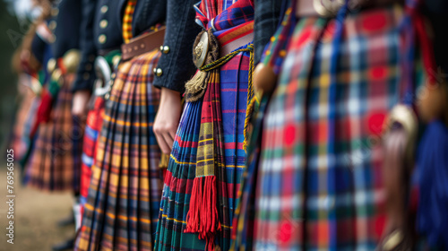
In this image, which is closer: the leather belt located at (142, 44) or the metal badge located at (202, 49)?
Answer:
the metal badge
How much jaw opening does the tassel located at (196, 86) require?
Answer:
5 cm
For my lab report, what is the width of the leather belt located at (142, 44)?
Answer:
6 cm
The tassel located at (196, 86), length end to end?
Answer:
9 cm
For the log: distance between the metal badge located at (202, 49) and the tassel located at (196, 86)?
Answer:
10 cm
